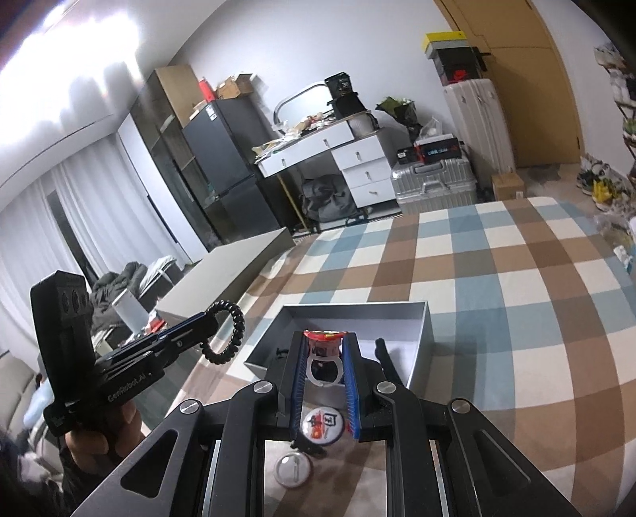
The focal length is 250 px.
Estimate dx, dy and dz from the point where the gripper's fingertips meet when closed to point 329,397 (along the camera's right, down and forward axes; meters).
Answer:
(0.003, 0.076, 0.080)

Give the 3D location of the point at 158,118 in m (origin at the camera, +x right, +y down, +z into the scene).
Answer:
(-1.777, -1.675, 1.732)

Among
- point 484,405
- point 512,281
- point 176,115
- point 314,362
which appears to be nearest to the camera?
point 314,362

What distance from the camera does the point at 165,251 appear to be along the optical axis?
2.851 meters

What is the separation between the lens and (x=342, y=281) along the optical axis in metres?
0.423

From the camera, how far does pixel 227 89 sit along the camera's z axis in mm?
1618

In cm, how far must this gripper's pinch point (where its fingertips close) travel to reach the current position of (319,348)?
1.2

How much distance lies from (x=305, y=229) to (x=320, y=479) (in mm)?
2057

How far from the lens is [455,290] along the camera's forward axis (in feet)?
0.954

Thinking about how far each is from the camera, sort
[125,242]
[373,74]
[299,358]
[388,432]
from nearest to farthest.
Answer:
[388,432] < [299,358] < [373,74] < [125,242]

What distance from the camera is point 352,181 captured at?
5.296ft

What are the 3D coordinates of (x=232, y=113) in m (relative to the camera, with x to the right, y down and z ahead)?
(-0.788, -1.372, 1.632)

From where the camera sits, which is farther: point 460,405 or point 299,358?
point 299,358

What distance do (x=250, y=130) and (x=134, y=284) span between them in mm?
1594

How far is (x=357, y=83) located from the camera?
4.732 ft

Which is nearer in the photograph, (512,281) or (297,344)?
(297,344)

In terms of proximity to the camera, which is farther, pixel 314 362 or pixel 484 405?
pixel 484 405

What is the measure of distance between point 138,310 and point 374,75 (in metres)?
2.184

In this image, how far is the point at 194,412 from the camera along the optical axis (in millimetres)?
61

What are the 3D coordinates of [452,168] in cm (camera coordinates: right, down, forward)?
(66.5, -56.4, 106.5)

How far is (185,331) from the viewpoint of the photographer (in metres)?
0.167

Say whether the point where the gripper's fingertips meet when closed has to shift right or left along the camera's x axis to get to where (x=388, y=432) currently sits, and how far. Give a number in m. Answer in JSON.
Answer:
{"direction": "right", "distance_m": 0.019}

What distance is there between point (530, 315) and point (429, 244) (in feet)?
0.743

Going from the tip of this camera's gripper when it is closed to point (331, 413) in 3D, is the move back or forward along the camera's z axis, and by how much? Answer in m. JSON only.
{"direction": "forward", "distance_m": 0.093}

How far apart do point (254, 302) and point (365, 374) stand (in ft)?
1.449

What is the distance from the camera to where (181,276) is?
1.625m

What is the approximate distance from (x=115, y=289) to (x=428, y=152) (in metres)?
2.399
